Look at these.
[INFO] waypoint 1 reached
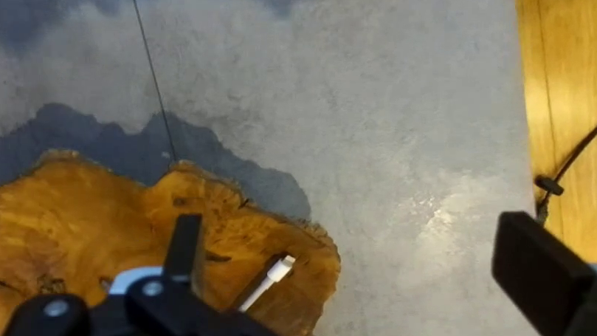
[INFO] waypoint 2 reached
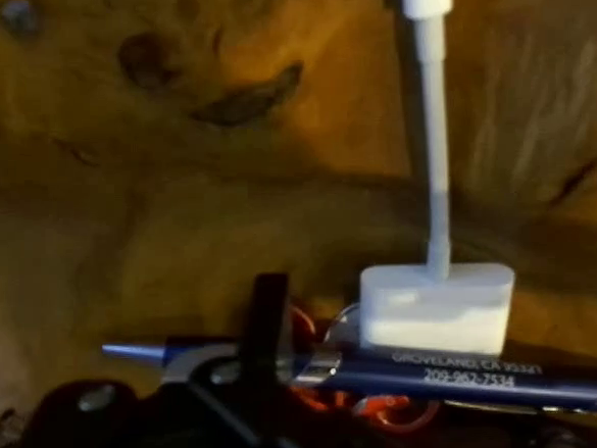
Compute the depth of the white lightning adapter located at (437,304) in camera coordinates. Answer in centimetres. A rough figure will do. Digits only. 18
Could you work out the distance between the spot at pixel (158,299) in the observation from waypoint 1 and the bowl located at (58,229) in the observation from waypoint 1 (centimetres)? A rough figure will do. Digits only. 25
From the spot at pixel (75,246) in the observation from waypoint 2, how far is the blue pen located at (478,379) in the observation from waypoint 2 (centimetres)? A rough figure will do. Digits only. 10
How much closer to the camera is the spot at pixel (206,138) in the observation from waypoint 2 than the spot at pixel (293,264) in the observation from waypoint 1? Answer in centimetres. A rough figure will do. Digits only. 17
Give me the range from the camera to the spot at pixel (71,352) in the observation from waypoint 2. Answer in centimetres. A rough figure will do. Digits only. 18
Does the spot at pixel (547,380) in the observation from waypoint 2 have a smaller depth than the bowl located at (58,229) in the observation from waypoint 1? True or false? True
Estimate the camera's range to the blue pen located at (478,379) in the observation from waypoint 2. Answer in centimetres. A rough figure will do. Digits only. 19
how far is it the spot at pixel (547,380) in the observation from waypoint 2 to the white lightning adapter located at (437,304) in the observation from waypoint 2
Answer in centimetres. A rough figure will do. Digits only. 3
